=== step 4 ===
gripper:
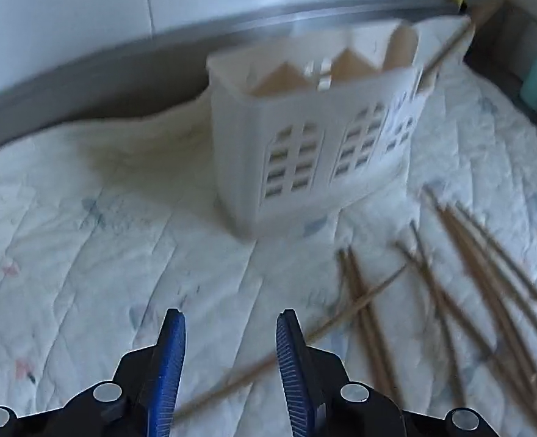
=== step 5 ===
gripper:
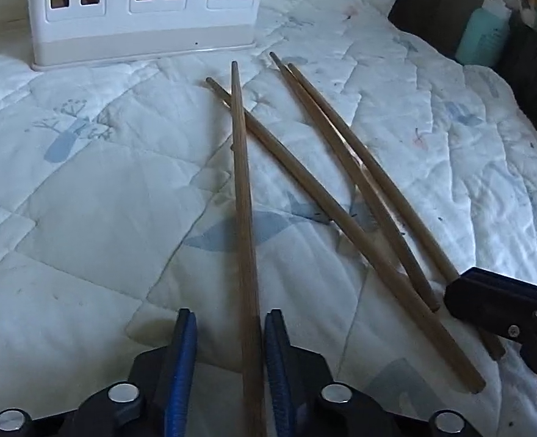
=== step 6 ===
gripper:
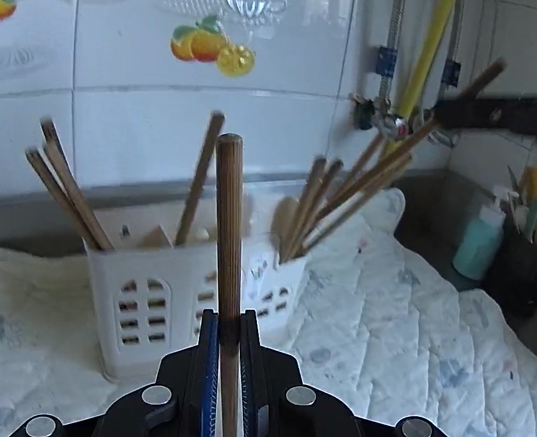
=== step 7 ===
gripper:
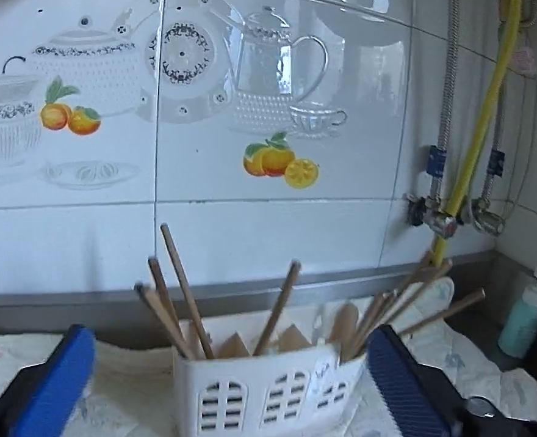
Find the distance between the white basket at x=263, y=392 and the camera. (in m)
0.315
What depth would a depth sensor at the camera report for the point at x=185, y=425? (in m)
0.311
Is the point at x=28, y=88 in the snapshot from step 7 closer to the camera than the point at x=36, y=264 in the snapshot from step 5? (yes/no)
no
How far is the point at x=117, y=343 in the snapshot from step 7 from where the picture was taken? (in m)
0.409
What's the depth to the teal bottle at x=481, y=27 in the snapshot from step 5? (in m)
0.436
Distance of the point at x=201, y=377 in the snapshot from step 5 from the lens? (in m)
0.112
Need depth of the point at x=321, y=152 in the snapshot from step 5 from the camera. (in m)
0.210
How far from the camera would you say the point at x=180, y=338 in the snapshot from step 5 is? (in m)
0.098
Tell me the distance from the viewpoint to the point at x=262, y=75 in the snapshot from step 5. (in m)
0.267
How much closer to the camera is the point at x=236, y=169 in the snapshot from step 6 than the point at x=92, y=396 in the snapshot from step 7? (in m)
0.271
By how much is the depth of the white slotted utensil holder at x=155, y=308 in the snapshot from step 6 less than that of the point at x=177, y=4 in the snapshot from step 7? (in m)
0.067
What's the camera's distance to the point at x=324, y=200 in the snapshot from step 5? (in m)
0.178
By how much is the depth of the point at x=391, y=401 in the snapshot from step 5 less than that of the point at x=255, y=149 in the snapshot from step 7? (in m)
0.310
